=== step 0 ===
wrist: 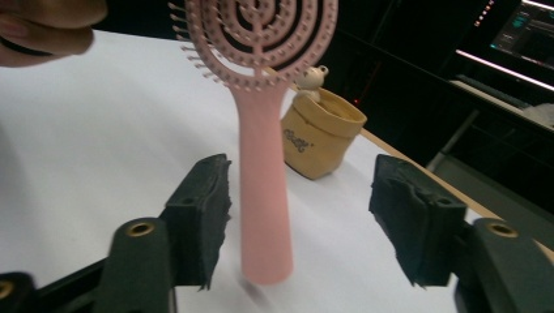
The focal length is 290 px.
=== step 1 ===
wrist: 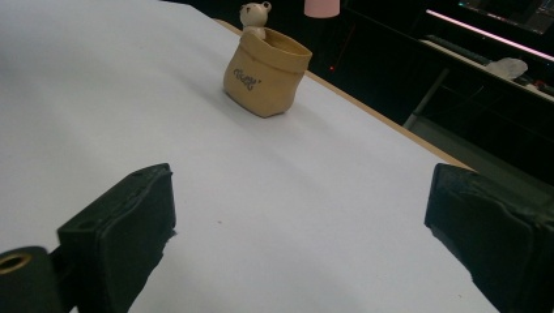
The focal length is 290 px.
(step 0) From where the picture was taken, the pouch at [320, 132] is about 0.277 meters away.
